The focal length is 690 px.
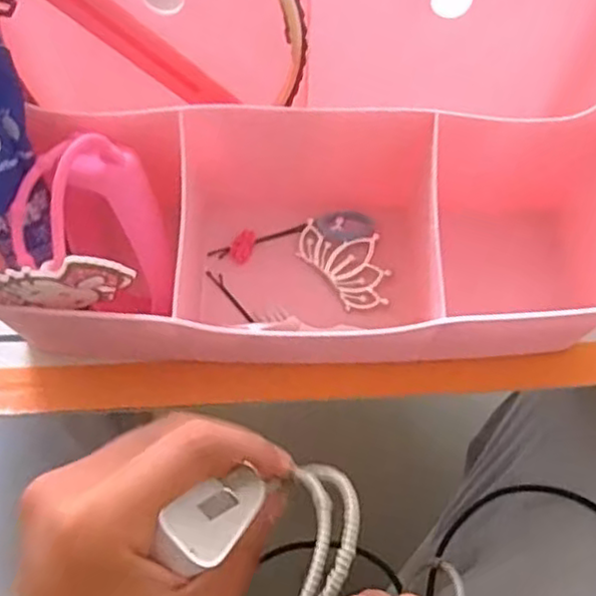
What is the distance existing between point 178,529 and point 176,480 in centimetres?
1.5

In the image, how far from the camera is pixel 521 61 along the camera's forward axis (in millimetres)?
312

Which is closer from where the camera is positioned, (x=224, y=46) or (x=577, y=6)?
(x=577, y=6)

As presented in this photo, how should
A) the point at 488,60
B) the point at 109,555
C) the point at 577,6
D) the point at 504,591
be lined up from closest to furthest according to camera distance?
1. the point at 109,555
2. the point at 577,6
3. the point at 488,60
4. the point at 504,591

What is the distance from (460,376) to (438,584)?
244 mm

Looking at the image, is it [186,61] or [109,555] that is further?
[186,61]

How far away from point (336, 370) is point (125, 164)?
0.13 meters

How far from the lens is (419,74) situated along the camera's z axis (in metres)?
0.33

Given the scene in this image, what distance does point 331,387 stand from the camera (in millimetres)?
317

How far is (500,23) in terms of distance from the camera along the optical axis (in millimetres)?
301

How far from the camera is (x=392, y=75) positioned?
0.33 meters

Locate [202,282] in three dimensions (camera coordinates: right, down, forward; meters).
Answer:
(-0.045, -0.007, 0.326)

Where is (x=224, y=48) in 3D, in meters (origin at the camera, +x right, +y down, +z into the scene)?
(-0.034, -0.115, 0.321)

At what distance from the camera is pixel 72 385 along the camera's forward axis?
12.22 inches

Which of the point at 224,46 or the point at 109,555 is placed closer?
the point at 109,555

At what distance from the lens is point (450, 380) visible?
12.62 inches

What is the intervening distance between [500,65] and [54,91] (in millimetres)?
205

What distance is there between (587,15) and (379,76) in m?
0.09

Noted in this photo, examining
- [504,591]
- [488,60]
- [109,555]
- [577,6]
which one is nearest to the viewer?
[109,555]

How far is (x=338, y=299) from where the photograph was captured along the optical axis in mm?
320

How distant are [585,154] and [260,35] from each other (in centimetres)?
15.6

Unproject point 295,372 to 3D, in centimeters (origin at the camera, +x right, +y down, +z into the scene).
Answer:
(-0.1, 3.4, 31.9)

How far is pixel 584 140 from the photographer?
0.30 metres
